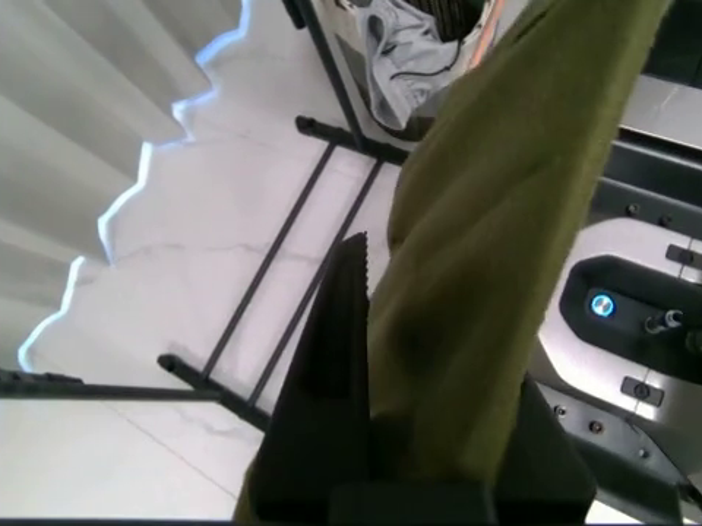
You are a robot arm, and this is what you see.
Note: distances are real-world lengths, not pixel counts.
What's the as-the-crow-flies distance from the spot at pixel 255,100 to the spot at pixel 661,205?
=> 1.200 meters
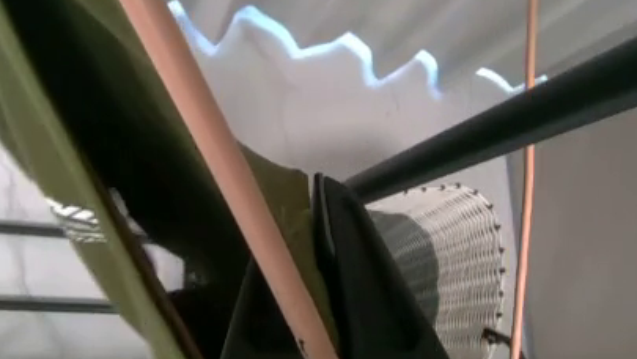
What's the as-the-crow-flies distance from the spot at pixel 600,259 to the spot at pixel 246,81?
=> 0.886 meters
